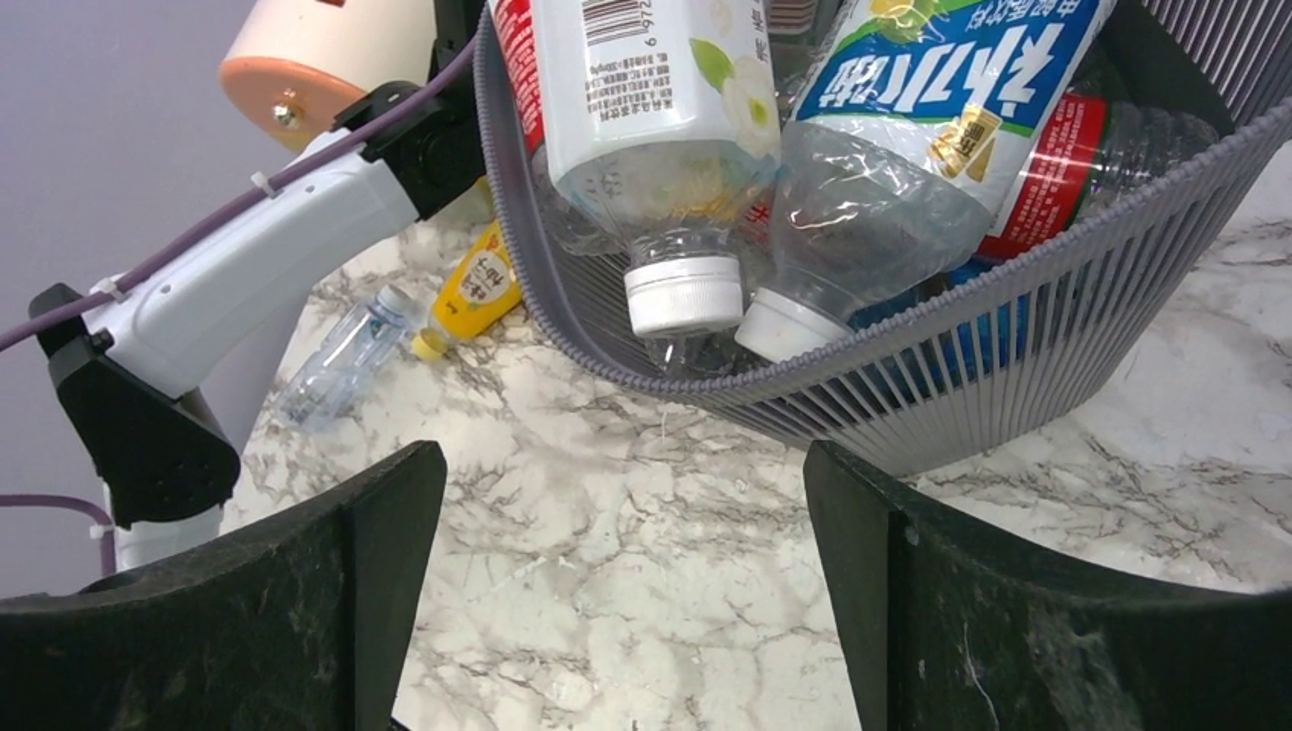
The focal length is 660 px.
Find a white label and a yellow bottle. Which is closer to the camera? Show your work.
White label: at (652, 64), depth: about 14.9 cm
Yellow bottle: at (477, 297), depth: about 59.4 cm
Depths: 14.9 < 59.4
Closer to the camera: white label
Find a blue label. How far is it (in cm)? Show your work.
Location: (975, 52)
Endpoints: (825, 66), (1070, 66)
Span in the image = 1070 - 825 = 245 px
Real span: about 6.0 cm
Depth = focal length * real span / span in the image = 660 * 6.0 / 245 = 16.2 cm
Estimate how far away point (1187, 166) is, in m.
0.136
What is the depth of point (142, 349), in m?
0.360
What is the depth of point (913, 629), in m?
0.090
